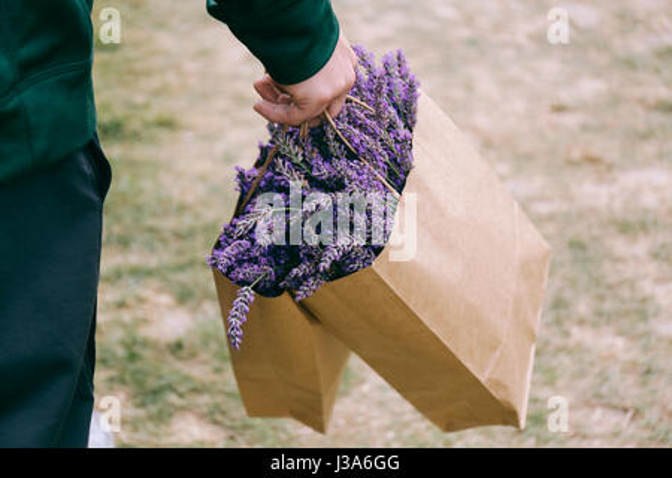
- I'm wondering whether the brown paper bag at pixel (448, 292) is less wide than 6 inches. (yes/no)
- no
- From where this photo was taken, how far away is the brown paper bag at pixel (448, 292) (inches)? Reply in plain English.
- Looking through the camera, the brown paper bag at pixel (448, 292) is about 39.6 inches away.
